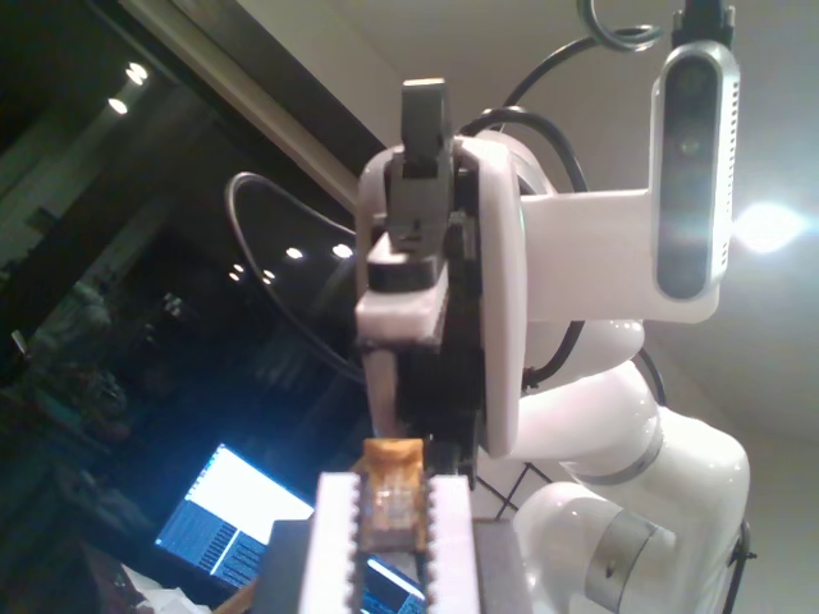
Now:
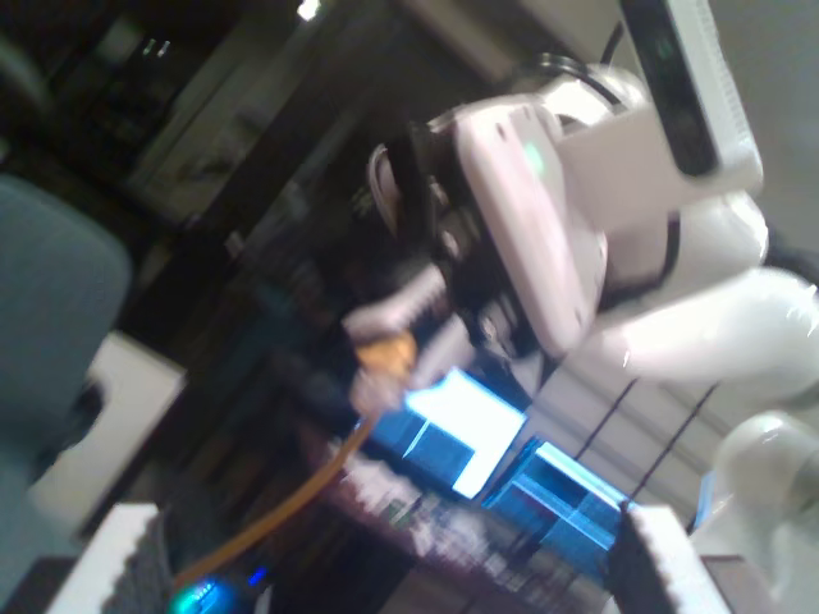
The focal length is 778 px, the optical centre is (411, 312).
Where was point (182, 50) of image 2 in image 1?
out of view
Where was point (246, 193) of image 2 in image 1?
[30, 297]
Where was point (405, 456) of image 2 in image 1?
[212, 572]
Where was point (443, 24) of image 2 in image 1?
[247, 129]
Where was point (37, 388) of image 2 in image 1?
out of view
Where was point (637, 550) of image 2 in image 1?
on the gripper
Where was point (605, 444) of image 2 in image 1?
hidden
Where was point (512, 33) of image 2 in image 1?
[316, 141]
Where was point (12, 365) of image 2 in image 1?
out of view
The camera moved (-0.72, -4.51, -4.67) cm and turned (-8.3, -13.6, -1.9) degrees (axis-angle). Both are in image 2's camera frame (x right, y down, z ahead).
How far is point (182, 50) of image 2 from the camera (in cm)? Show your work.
Same point in image 1: out of view, so can't triangulate
Estimated depth ~ 300.9 cm
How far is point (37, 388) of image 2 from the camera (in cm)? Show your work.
Same point in image 1: out of view, so can't triangulate
Estimated depth ~ 152.2 cm
